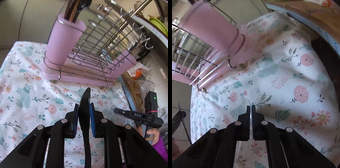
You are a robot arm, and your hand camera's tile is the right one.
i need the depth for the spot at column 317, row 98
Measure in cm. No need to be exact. 8 cm
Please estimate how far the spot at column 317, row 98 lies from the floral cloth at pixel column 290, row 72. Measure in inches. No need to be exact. 2 in
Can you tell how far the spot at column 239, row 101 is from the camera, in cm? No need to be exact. 15 cm
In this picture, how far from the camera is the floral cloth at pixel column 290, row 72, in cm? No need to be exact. 11 cm
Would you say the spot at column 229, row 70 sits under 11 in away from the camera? yep
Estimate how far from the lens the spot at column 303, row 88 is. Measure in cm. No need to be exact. 9 cm
